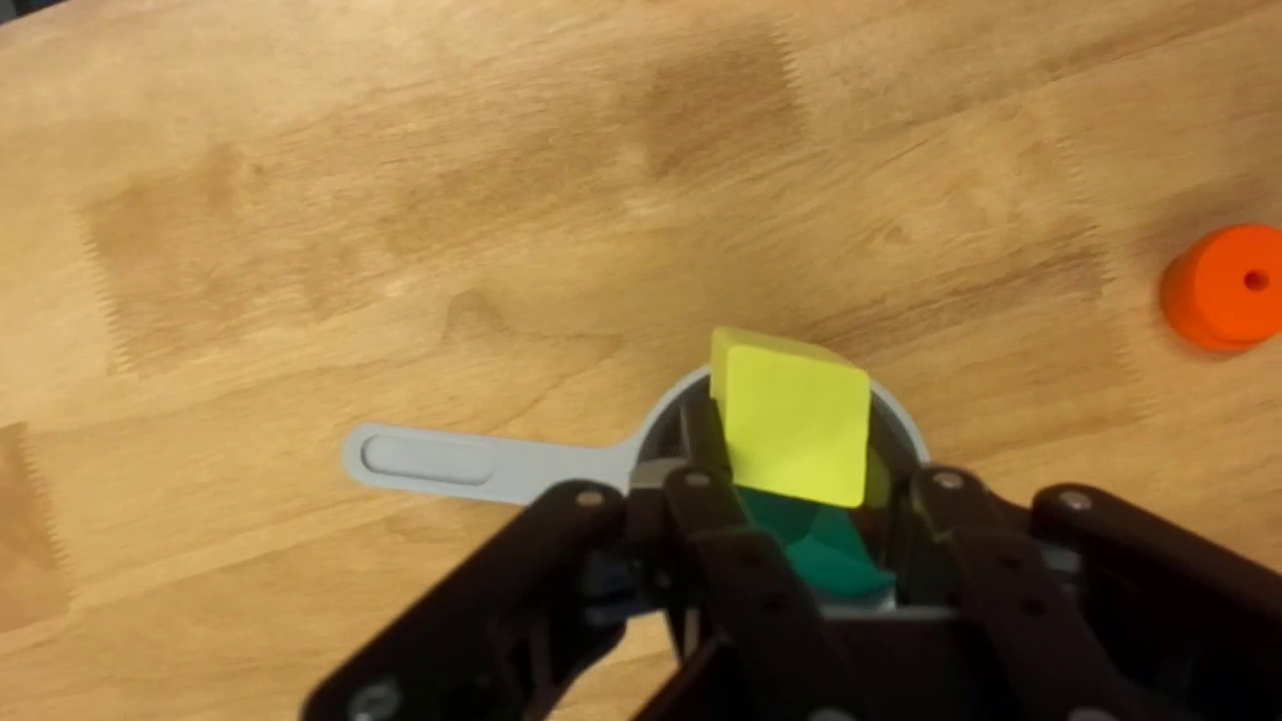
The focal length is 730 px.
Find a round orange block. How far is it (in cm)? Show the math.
Pixel: (1222, 281)
Endpoints: (1221, 229), (1221, 350)
Size in the image = 350 − 229 = 121 px
Physical size ≈ 3.9 cm
Distance = focal length × physical size / size in the image = 730 × 3.9 / 121 = 23.5 cm
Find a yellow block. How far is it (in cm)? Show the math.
Pixel: (789, 392)
Endpoints: (717, 404), (867, 433)
Size in the image = √((867 − 717)² + (433 − 404)²) = 153 px
Physical size ≈ 3.1 cm
Distance = focal length × physical size / size in the image = 730 × 3.1 / 153 = 14.8 cm
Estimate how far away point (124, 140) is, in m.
0.28
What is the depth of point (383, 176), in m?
0.27
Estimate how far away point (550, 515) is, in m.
0.11
